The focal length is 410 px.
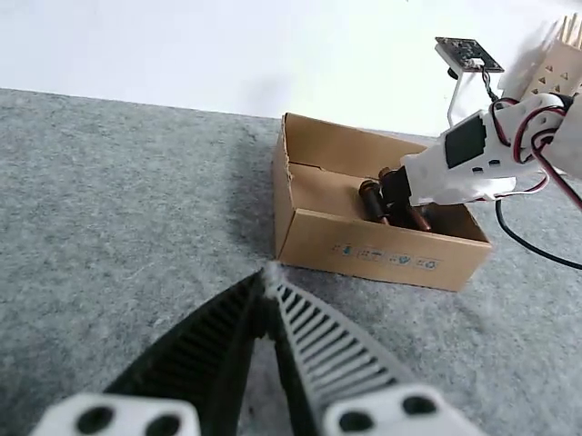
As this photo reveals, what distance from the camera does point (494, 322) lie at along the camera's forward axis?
0.31 metres

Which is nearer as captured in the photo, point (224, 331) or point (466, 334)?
point (224, 331)

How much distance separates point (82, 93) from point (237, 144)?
16.5cm

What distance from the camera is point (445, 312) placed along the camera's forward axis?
30.8 cm

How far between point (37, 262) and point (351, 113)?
39.6cm

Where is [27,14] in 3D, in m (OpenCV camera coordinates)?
(-0.234, -0.180, 0.361)

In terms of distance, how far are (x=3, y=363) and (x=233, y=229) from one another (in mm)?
165

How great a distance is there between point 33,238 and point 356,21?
380mm

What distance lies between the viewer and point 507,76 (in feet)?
1.84

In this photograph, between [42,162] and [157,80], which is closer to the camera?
[42,162]

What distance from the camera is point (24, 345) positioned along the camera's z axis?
20.5cm

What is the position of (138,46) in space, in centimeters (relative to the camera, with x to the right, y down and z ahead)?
(-15.1, -16.8, 40.5)

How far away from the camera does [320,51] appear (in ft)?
1.51

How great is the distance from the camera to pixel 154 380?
8.3cm

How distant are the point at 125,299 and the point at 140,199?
0.10 metres

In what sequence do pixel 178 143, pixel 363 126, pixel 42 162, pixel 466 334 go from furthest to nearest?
pixel 363 126 > pixel 178 143 > pixel 42 162 > pixel 466 334

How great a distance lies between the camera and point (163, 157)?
1.215ft

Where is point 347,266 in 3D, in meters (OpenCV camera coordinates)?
(0.042, 0.037, 0.305)

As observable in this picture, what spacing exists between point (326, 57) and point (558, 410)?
0.39 metres

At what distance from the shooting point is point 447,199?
0.31 meters

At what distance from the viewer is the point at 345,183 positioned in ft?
1.36

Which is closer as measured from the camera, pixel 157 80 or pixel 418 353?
pixel 418 353

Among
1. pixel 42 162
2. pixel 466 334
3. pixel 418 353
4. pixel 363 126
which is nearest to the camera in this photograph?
pixel 418 353
